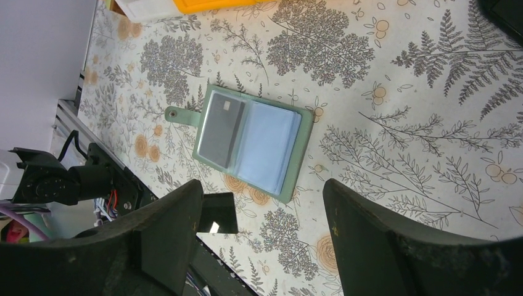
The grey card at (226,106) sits 205 millimetres from the gripper's fingertips.
